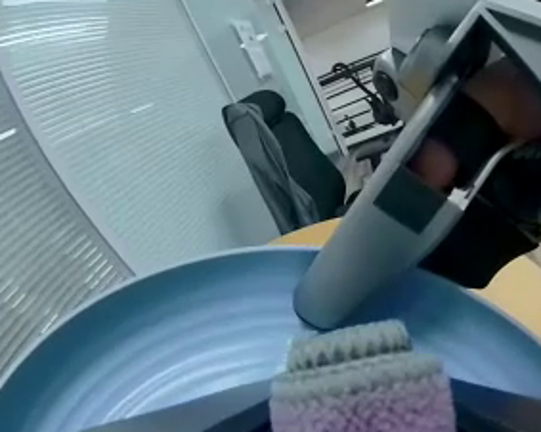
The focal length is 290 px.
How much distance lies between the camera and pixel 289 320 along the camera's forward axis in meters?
0.136

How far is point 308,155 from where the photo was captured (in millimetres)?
1376

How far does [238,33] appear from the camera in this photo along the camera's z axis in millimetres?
1933

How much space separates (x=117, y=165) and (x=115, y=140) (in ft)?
0.295

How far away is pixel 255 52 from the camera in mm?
2092

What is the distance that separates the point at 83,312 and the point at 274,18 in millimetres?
3454

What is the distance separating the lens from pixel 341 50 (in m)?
4.201

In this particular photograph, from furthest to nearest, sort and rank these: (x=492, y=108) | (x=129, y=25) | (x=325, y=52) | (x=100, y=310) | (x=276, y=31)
(x=325, y=52) → (x=276, y=31) → (x=129, y=25) → (x=100, y=310) → (x=492, y=108)

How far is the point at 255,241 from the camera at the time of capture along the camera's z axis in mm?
1484

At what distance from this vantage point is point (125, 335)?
136 mm

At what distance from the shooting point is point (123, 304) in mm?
136

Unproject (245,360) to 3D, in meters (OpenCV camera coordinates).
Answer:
(-0.014, 0.070, 0.135)

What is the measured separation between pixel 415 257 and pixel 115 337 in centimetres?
14.5

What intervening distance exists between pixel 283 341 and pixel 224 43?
6.604 feet

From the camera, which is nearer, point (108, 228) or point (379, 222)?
point (379, 222)

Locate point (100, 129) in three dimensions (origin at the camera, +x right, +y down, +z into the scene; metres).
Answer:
(-0.569, -0.282, 0.923)

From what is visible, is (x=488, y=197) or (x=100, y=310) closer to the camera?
(x=488, y=197)

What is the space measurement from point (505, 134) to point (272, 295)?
0.421 feet

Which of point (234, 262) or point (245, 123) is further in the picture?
point (245, 123)

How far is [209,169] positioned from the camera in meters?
1.350

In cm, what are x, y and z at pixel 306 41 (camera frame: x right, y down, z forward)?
(47.4, -286.2, 432.6)

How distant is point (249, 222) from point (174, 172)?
0.473 metres

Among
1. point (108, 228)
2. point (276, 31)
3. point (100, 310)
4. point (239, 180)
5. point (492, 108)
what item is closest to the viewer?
point (492, 108)
